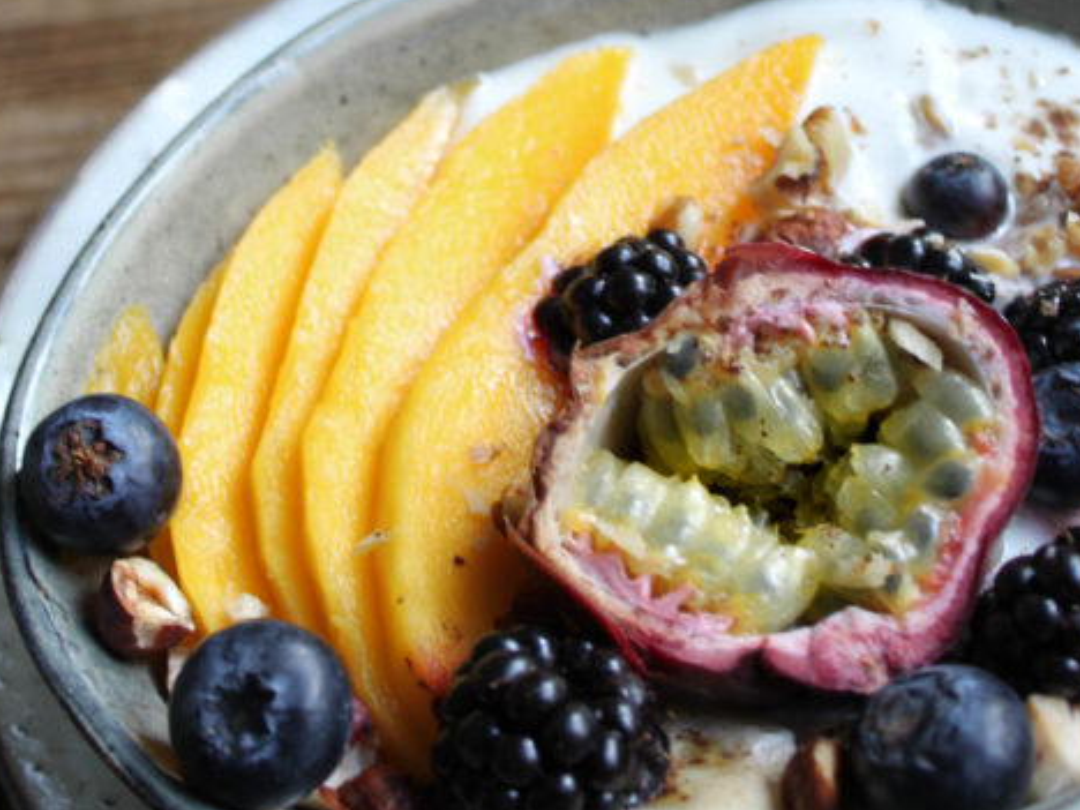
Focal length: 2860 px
The blueberry @ [259, 716] lies at a distance from the mango slice @ [525, 391] of about 5.5 cm.
The estimated depth of the blackberry @ [548, 732] from the camera is 26.2 cm.
The camera sees the mango slice @ [525, 391] at a depth of 30.6 cm.
Relative to the camera, the blueberry @ [259, 716] sits at a depth of 26.4 cm.
The camera's distance to the passion fruit half @ [785, 474] comes out to 29.0 cm.
